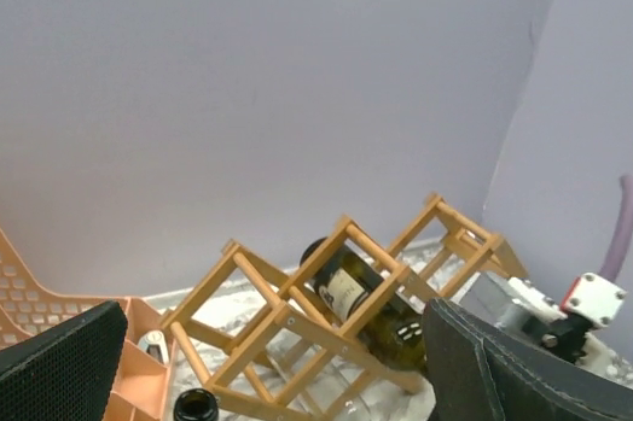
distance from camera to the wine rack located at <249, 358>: 0.503 m.
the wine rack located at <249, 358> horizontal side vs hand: Left.
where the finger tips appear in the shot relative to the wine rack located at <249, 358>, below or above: Above.
